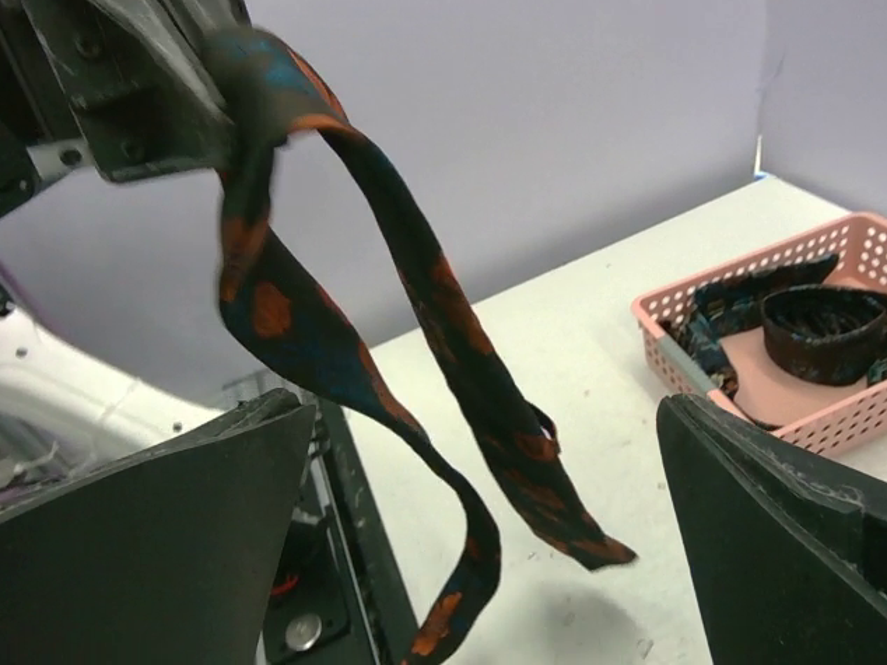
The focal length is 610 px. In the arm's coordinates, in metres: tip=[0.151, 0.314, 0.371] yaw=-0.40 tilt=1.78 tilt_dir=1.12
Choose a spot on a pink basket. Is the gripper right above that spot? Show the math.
Pink basket: pixel (830, 419)
Spot straight below the gripper: below the image
Gap right in the image ≈ 0.216 m
Gap up in the image ≈ 0.226 m
Image right, in the arm's axes = (cos(yaw), sin(yaw)) = (cos(-0.40), sin(-0.40)) = (0.921, -0.389)
Image up, in the arm's axes = (-sin(yaw), cos(yaw)) = (0.389, 0.921)
Move = gap right × image right + gap up × image up = 0.216 × (0.921, -0.389) + 0.226 × (0.389, 0.921) = (0.287, 0.124) m
Target = tip + move = (0.151, 0.314) + (0.287, 0.124) = (0.438, 0.438) m
Length of the move = √(0.287² + 0.124²) = 0.313 m
Lined up (within 0.02 m)? 0.313 ≥ 0.02, so no
